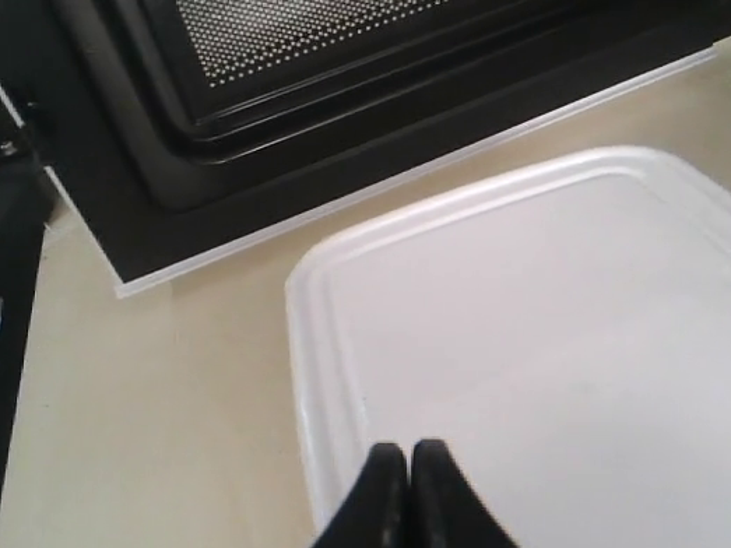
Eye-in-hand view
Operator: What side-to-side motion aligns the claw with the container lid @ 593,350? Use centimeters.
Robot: right by 6.9cm
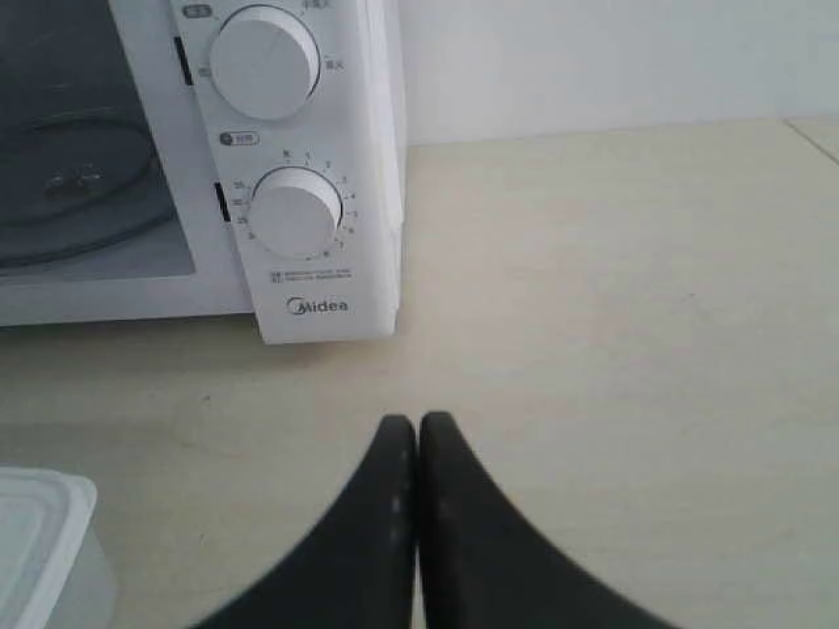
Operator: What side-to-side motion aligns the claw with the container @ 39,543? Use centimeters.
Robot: left by 14.0cm
